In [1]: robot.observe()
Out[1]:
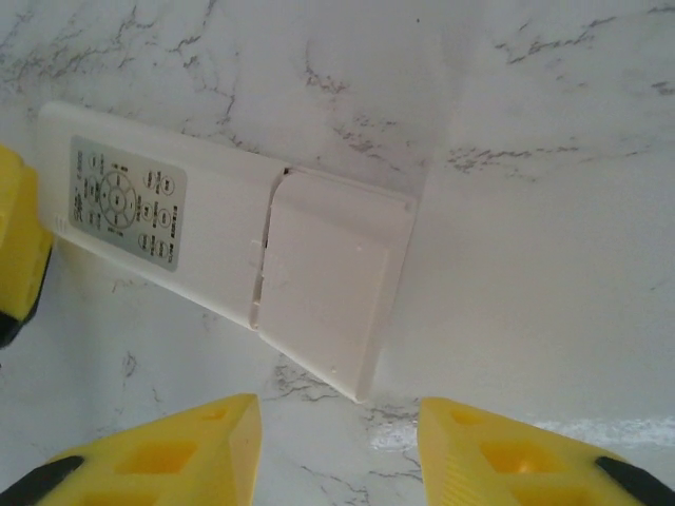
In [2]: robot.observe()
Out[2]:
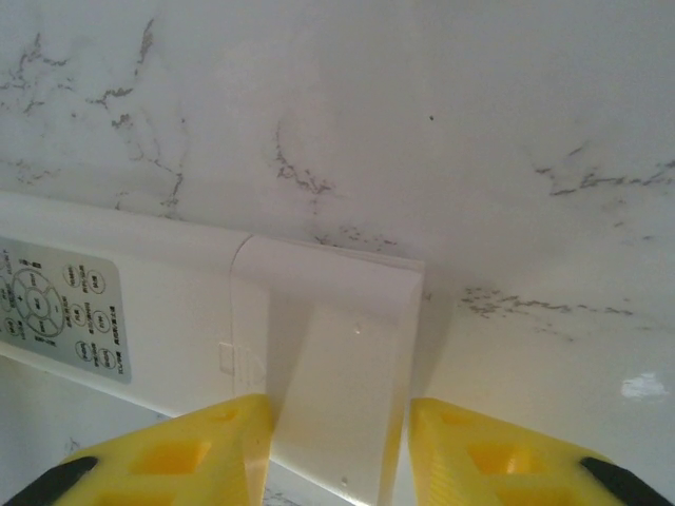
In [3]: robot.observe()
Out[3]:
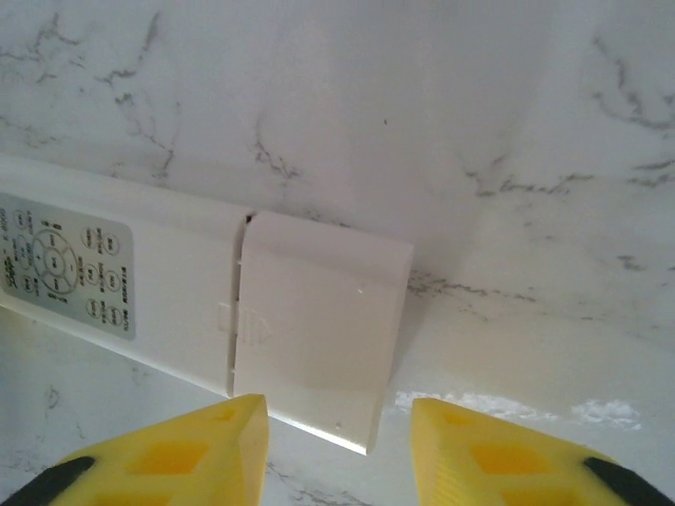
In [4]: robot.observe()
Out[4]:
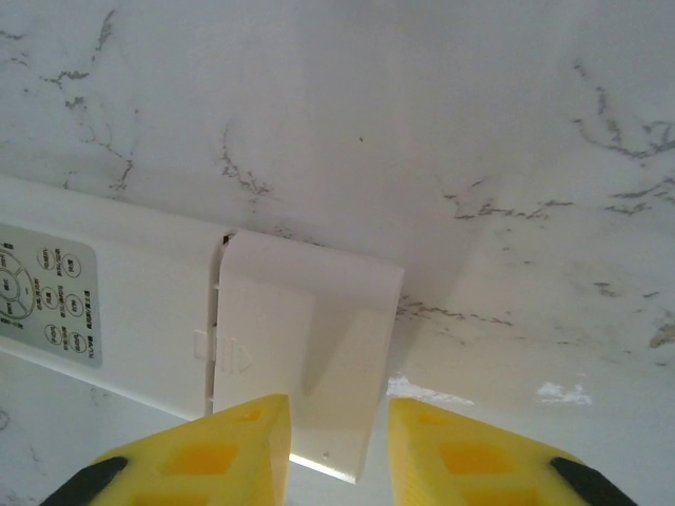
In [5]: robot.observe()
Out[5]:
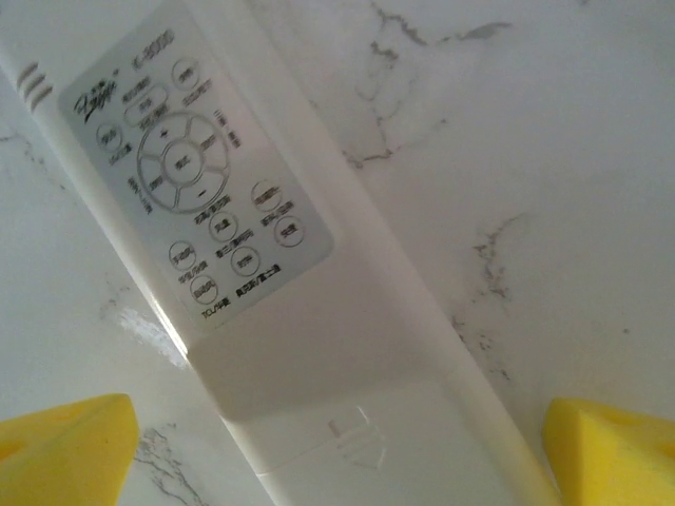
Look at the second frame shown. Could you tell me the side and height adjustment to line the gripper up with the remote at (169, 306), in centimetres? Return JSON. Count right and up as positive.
{"right_cm": -4, "up_cm": 2}
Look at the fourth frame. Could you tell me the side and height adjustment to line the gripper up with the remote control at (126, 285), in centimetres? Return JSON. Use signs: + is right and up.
{"right_cm": -5, "up_cm": 2}
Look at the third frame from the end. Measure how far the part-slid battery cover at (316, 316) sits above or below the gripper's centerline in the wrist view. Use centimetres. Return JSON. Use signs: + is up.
{"up_cm": 2}
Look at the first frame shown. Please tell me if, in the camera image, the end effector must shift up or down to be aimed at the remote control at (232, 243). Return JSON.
{"result": "up"}
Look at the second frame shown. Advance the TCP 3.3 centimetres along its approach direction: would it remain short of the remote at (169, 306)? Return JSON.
{"result": false}
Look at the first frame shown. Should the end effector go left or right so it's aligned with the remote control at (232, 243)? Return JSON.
{"result": "left"}
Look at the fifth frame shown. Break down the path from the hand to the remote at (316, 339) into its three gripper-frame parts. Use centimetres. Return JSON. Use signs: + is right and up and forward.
{"right_cm": 0, "up_cm": 2, "forward_cm": 0}
